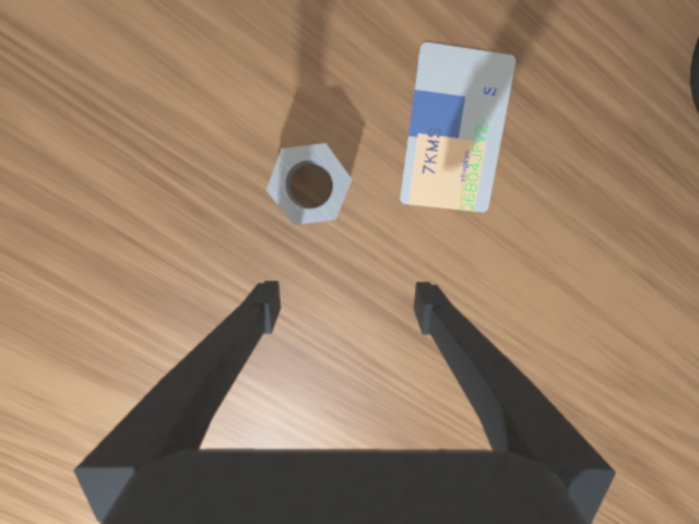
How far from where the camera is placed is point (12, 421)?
20.4cm

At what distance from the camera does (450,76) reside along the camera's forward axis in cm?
17.9

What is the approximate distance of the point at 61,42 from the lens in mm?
164

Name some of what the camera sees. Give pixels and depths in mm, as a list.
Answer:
- card (455, 127): 185 mm
- nut (281, 178): 165 mm

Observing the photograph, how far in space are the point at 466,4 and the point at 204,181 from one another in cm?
17.1

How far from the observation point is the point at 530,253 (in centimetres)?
20.4

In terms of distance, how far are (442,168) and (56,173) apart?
8.42 inches

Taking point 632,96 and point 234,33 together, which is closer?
point 234,33

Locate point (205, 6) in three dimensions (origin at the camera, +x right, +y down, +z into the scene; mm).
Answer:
(-73, -130, 165)

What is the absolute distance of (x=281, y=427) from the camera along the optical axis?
21.7 centimetres

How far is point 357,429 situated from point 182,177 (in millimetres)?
193

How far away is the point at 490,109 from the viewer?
7.24 inches

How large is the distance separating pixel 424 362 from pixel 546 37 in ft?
0.664

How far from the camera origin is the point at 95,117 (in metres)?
0.172

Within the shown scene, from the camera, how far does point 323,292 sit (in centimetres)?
20.0

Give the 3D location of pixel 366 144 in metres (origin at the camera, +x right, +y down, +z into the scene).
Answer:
(0.010, -0.067, 0.184)

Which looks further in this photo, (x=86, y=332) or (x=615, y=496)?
(x=615, y=496)

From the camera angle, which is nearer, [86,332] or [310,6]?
[310,6]
